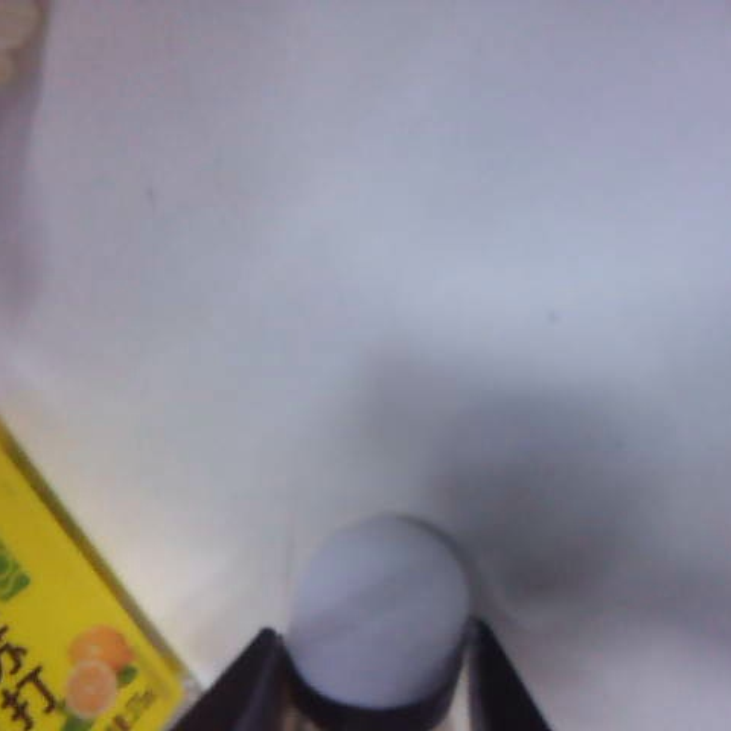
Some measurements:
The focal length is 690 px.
L/R offset to the yellow label at (22,609) from the tips, in inches? No need to be exact. Digits only. Use signs: + is right.
-3
Guess how far the yellow label at (22,609) is from the lens. (in inches) No need to be exact. Digits only.
6
